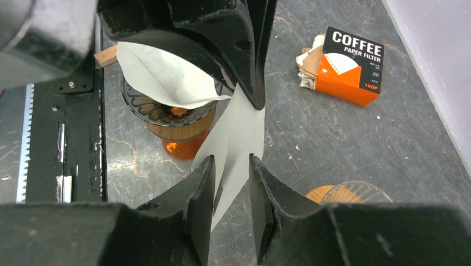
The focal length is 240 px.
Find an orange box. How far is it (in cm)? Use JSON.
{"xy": [349, 75], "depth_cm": 47.5}
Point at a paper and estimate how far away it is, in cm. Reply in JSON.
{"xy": [161, 75], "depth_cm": 28.9}
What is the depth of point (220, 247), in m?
0.394
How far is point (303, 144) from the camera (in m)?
0.473
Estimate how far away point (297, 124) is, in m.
0.486
